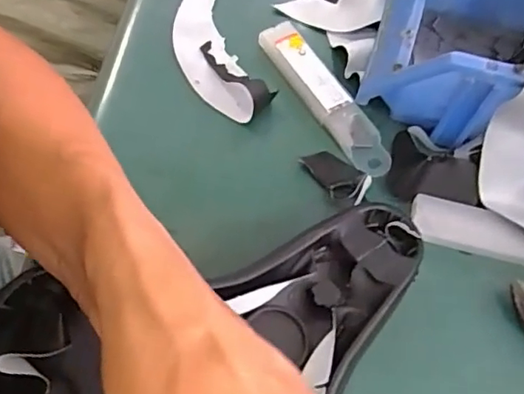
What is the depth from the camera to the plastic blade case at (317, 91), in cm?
36.8
